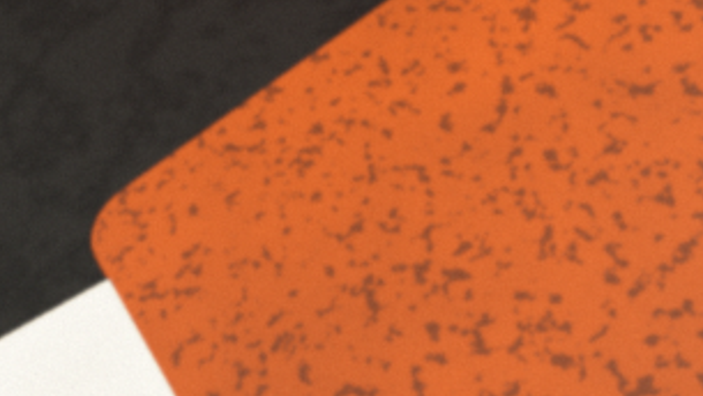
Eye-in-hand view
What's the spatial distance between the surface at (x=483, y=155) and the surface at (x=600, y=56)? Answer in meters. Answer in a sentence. From the surface at (x=483, y=155) to the surface at (x=600, y=56) it is 0.034 m.
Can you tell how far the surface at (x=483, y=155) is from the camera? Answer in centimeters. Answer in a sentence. From where the picture was taken, the surface at (x=483, y=155) is about 18.6 cm away.
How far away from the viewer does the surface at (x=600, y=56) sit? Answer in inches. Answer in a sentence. In this image, the depth of the surface at (x=600, y=56) is roughly 7.5 in.
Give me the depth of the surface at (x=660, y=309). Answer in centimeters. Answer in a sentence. The estimated depth of the surface at (x=660, y=309) from the camera is 15.4 cm.
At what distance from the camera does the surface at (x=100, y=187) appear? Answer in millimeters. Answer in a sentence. The surface at (x=100, y=187) is at a depth of 1226 mm.
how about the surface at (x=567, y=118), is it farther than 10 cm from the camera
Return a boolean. true
